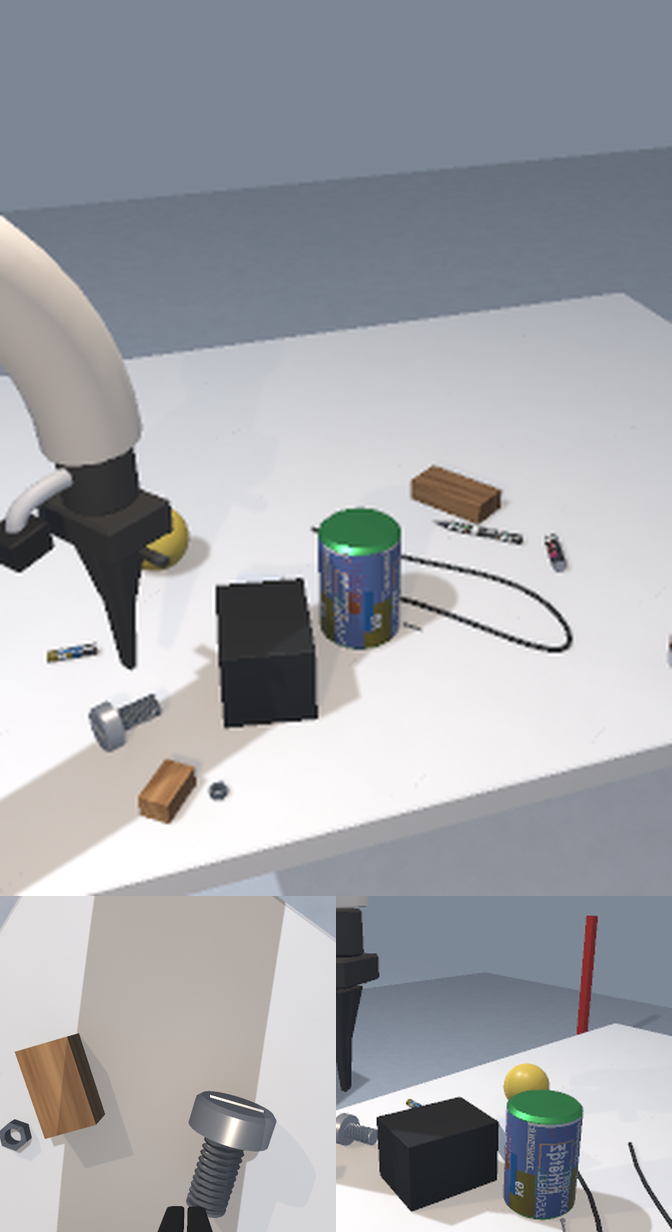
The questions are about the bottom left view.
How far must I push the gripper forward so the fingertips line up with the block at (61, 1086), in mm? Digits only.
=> 63
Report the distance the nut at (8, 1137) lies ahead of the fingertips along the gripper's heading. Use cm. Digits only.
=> 7.9
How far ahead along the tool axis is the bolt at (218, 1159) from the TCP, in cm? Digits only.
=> 5.2
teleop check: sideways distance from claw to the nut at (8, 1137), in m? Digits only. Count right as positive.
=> -0.090
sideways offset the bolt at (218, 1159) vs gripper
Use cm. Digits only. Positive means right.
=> 1.4
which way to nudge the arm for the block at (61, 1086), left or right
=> left
